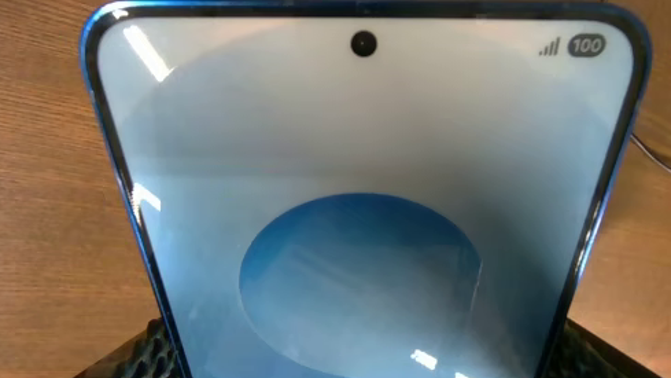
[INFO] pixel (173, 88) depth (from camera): 0.065 metres
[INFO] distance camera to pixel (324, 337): 0.087 metres
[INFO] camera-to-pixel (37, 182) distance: 0.239 metres
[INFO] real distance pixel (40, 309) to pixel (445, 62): 0.291 metres
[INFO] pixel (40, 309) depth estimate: 0.267 metres
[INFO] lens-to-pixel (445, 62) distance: 0.060 metres
